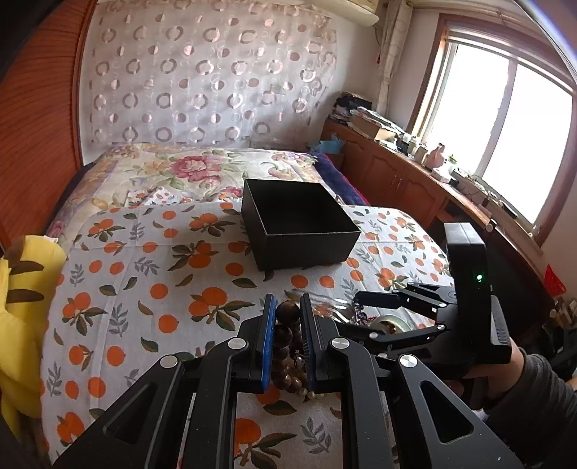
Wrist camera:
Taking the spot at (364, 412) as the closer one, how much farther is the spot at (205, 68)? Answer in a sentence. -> The gap is 1279 millimeters.
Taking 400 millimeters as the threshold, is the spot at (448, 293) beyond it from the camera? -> no
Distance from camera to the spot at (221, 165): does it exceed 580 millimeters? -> yes
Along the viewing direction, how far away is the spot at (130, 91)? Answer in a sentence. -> It's 1160 millimeters away.
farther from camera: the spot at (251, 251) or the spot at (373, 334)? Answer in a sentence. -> The spot at (251, 251) is the more distant one.
